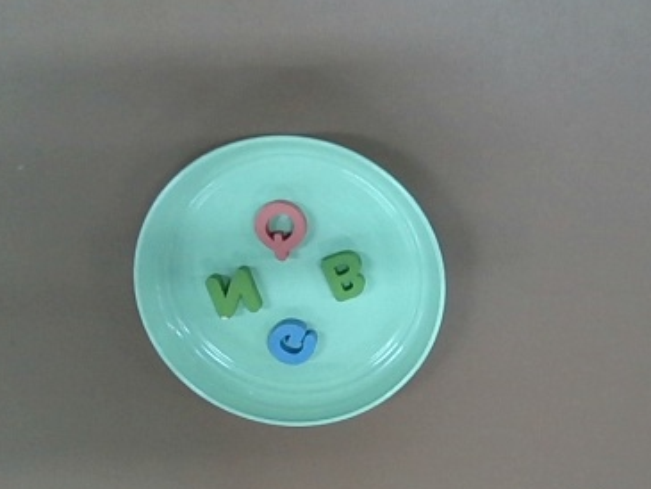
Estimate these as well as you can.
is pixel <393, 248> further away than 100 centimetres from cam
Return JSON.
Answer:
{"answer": false}
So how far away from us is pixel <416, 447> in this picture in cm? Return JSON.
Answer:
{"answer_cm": 50.0}
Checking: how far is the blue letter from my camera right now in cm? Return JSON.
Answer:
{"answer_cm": 47.7}
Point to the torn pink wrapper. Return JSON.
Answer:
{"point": null}
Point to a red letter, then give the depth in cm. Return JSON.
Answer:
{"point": [279, 229], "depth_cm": 45.6}
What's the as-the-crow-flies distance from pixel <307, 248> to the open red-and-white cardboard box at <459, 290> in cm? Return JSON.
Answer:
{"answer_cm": null}
